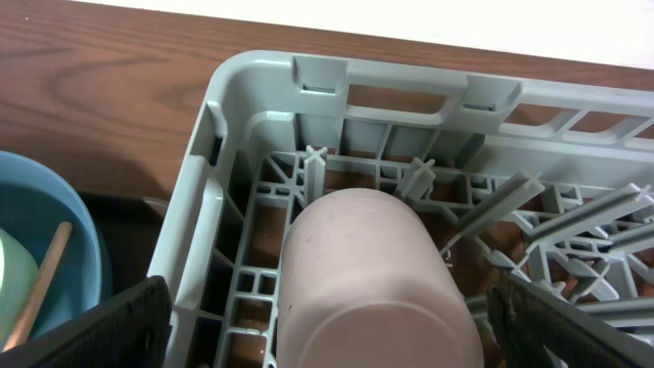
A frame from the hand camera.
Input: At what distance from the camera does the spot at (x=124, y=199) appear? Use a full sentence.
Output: The camera sees the spot at (x=124, y=199) at a depth of 23.0 centimetres.
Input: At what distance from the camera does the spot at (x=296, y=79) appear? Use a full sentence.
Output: The camera sees the spot at (x=296, y=79) at a depth of 19.3 centimetres.
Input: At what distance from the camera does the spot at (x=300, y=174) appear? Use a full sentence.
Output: The camera sees the spot at (x=300, y=174) at a depth of 24.4 centimetres.
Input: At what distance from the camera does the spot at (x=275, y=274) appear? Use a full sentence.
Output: The camera sees the spot at (x=275, y=274) at a depth of 21.0 centimetres.
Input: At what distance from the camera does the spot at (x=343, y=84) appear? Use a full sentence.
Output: The camera sees the spot at (x=343, y=84) at a depth of 19.0 centimetres.
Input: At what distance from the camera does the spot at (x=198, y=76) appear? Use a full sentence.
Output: The camera sees the spot at (x=198, y=76) at a depth of 30.7 centimetres.
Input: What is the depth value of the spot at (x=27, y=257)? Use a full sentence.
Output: The picture puts the spot at (x=27, y=257) at a depth of 18.9 centimetres.
